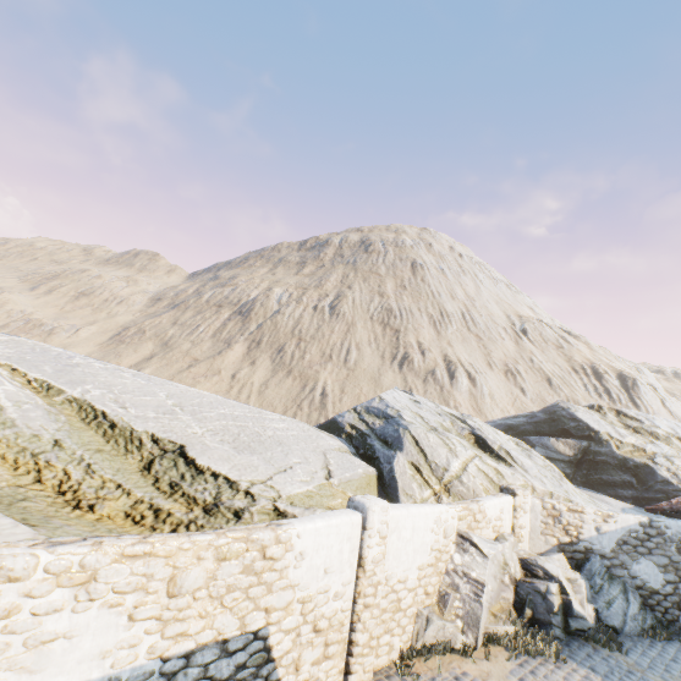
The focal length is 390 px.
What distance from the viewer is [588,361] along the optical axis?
55705 millimetres

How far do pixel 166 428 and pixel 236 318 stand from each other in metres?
49.8

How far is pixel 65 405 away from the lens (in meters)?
9.69

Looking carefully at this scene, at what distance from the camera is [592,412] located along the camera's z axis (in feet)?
85.4

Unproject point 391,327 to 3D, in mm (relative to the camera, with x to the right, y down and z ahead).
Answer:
(7350, -1947, 55604)

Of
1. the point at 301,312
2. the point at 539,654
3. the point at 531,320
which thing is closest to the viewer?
the point at 539,654

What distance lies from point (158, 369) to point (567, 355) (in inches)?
2206

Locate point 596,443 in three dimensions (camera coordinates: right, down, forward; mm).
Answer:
(15702, 6289, 24036)

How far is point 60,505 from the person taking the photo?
26.1ft

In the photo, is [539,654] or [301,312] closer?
[539,654]

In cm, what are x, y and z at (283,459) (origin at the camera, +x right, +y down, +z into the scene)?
(-163, 337, 1126)

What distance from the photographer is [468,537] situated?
9.97 m

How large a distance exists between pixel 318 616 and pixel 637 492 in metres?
22.3

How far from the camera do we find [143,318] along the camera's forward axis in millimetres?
64297

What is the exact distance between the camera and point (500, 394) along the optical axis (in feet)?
151

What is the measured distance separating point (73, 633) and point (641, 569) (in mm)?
14309

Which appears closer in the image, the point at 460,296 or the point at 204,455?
the point at 204,455

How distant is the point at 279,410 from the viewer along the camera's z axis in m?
40.4

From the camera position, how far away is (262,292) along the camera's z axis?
65.6 m

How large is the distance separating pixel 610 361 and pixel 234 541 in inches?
2629

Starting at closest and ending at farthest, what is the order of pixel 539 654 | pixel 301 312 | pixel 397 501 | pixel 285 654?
pixel 285 654 < pixel 539 654 < pixel 397 501 < pixel 301 312

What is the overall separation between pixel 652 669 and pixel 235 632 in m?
10.1

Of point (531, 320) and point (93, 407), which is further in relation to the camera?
point (531, 320)
